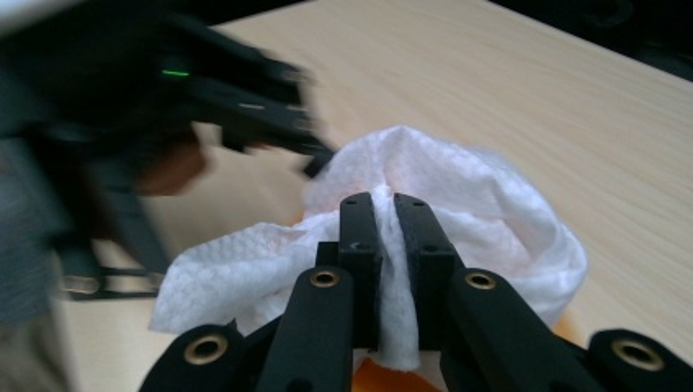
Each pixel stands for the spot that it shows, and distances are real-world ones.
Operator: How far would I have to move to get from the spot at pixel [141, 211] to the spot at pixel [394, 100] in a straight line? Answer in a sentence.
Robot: distance from the spot at pixel [141, 211] to the spot at pixel [394, 100] is roughly 29 cm
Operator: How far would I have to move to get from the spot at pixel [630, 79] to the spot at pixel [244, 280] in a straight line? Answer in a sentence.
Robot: distance from the spot at pixel [630, 79] to the spot at pixel [244, 280] is roughly 47 cm
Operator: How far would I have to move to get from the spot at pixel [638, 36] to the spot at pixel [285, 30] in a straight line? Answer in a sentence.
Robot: distance from the spot at pixel [638, 36] to the spot at pixel [285, 30] is roughly 167 cm
